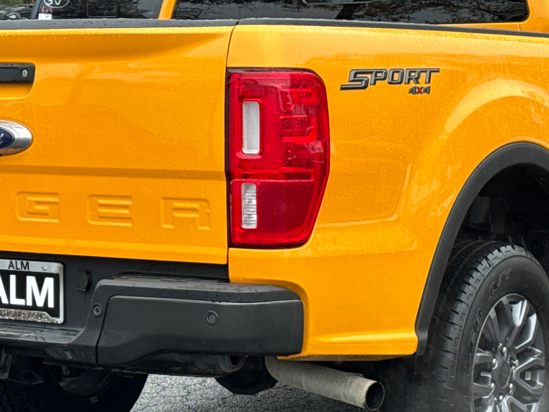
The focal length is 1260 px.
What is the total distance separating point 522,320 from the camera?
164 inches

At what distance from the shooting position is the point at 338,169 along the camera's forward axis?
3.34 meters

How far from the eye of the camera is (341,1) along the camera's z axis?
15.9ft

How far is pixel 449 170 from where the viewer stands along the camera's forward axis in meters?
3.70

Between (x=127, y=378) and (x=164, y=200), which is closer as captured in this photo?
(x=164, y=200)

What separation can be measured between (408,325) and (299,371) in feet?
1.18

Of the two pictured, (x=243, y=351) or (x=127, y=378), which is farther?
(x=127, y=378)

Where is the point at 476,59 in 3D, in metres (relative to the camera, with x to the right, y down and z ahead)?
(0.61, -0.44, 3.81)

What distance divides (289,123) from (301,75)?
0.42 feet

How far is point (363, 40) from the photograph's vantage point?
11.2 ft

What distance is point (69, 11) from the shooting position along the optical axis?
46.0 feet

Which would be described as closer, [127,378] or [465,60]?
[465,60]

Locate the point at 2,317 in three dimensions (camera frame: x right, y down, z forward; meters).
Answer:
(-0.79, 0.32, 3.67)

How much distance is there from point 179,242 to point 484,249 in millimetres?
1123

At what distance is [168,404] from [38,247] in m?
1.97

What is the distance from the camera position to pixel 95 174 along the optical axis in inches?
137

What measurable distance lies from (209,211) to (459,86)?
0.91m

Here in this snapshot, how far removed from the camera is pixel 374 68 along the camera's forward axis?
3431 mm

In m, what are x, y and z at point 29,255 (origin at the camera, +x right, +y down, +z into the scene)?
(-0.70, 0.14, 3.61)

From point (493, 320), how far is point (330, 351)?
84 cm

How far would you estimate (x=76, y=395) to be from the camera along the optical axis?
15.5ft
